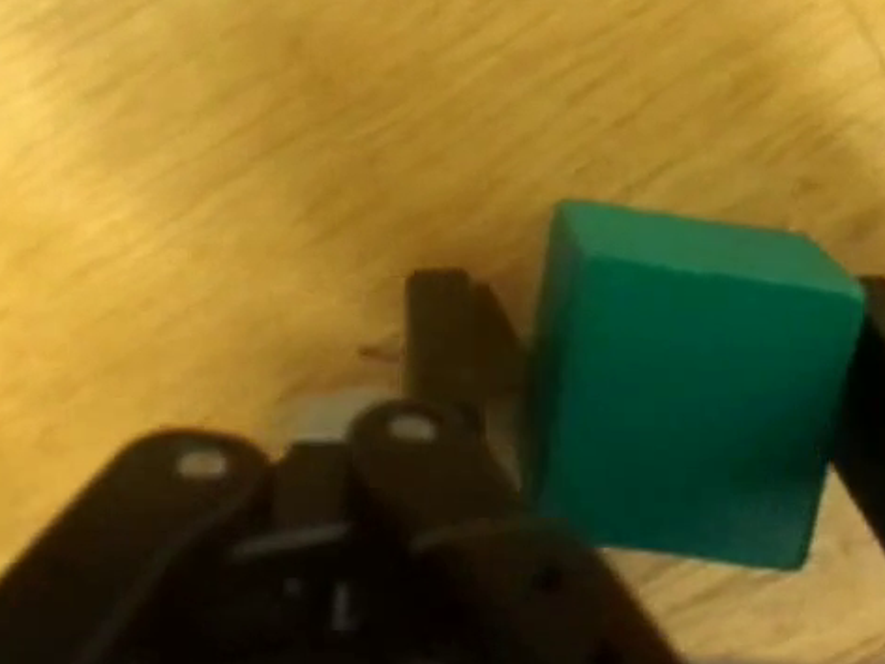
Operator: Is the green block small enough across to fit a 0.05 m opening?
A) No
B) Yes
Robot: B)
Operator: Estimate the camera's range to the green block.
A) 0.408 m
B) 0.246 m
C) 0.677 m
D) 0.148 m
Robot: D)
